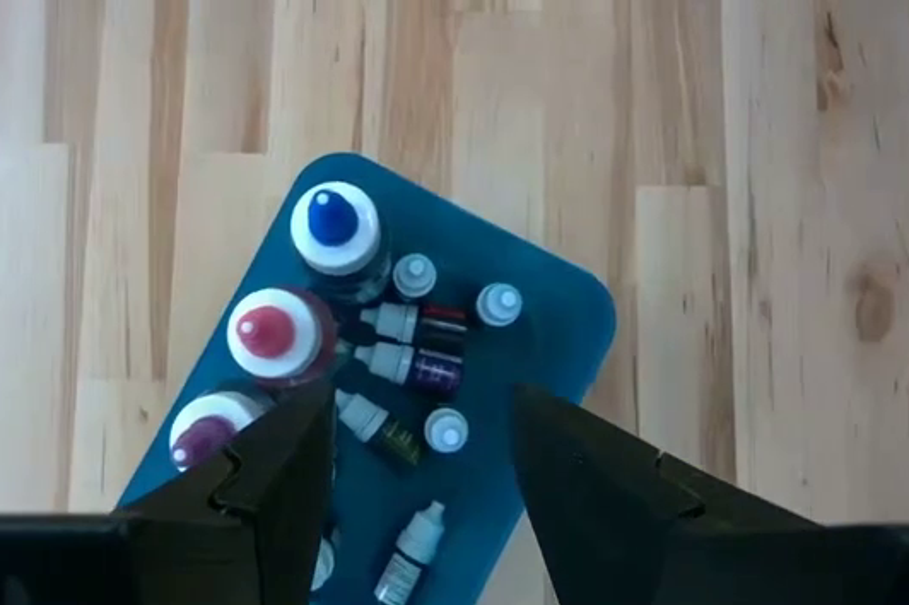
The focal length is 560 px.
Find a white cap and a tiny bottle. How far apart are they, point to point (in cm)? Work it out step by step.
White cap: at (501, 298), depth ≈ 21.6 cm
Tiny bottle: at (340, 241), depth ≈ 16.6 cm
Difference in the image plane ≈ 6.1 cm
Depth difference = 21.6 - 16.6 = 5.0 cm
Total distance = √(difference in the image plane² + depth difference²) = √(6.1² + 5.0²) = 7.9 cm
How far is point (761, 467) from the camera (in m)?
0.251
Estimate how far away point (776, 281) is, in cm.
25.9
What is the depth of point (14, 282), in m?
0.269
